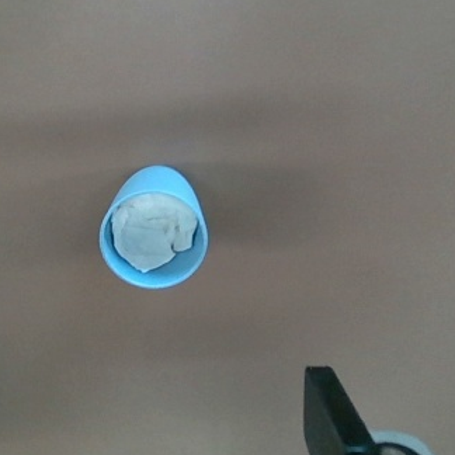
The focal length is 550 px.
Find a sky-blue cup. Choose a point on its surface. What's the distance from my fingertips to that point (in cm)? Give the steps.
Where the fingertips would meet: at (145, 379), depth ≈ 16.4 cm
Sky-blue cup: at (152, 180), depth ≈ 43.2 cm
Ahead = object depth - fingertip depth = 43.2 - 16.4 = 26.8 cm
Right of the fingertips ≈ -1.2 cm
Down from the fingertips ≈ -5.7 cm
Straight-line distance = √(ahead² + right² + down²) = √(26.8² + (-1.2)² + (-5.7)²) = 27.4 cm
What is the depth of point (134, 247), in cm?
42.6
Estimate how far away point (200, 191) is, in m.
0.50
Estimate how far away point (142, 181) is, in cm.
43.1
